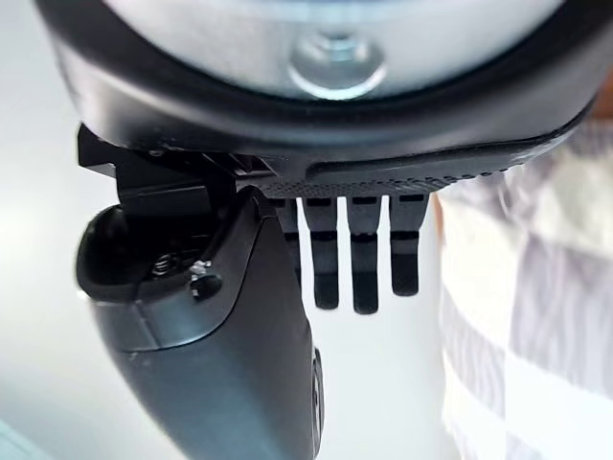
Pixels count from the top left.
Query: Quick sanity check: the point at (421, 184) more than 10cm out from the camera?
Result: No.
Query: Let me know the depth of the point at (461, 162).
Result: 6.4cm.
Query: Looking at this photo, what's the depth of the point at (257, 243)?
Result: 6.5cm.
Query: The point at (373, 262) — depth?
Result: 16.2cm.
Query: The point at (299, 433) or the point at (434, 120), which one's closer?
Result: The point at (434, 120).
